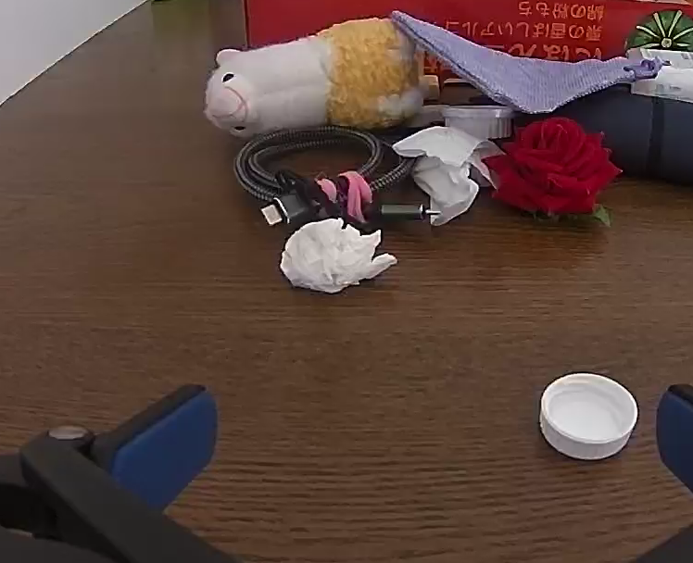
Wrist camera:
Query: If you stretched a string from the point at column 84, row 444 straight to the point at column 346, row 94, how long would it be, in centimetres?
Result: 27.6cm.
Query: For this image, determine the depth of the table seen at column 74, row 342. Report lengths in centimetres.
Result: 25.4cm.
Query: Tell me the distance from the camera to the point at column 524, row 505. Report lengths in centimetres.
Result: 18.6cm.
Query: Are the camera and the point at column 100, row 261 less than 40cm apart?
Result: Yes.
Query: From the camera, how far is the point at column 531, row 231, in centimetres?
Result: 30.4cm.
Query: depth from camera for the point at column 65, row 358
Report lengths in centimetres.
Result: 24.6cm.
Query: Estimate how far from the lens the point at column 662, row 506 is. Report lengths in centimetres.
Result: 17.9cm.
Query: How far into the scene is the point at column 84, row 444, counting from the camera, in centimetres?
Result: 10.0cm.
